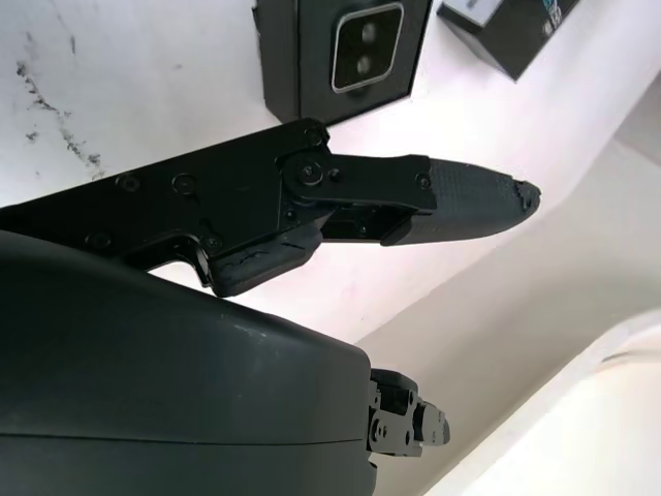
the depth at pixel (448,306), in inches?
39.1 inches
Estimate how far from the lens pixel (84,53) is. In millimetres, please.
169 millimetres
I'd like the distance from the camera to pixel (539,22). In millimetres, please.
280 millimetres
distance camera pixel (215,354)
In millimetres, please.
65 millimetres
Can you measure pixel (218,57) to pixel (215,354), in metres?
0.183 metres
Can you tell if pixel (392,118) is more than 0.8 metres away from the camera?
no
